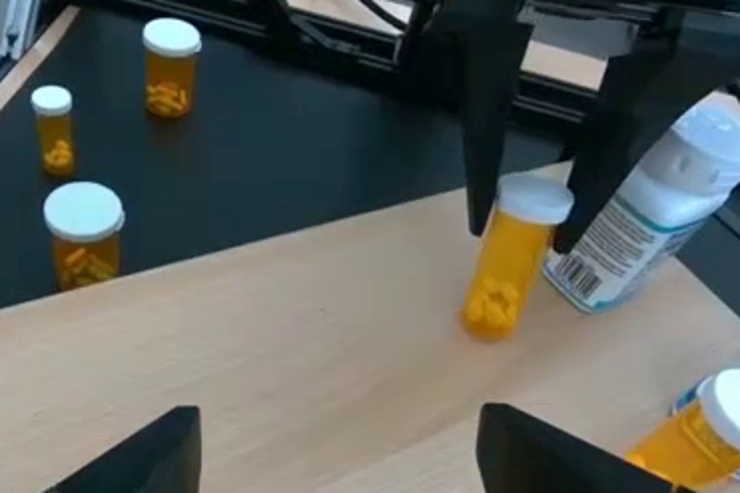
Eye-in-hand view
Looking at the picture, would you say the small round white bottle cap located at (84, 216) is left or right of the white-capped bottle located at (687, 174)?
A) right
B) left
B) left

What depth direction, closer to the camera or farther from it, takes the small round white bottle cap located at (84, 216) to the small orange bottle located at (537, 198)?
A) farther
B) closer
B) closer

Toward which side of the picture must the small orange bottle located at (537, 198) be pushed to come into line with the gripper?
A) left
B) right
A) left

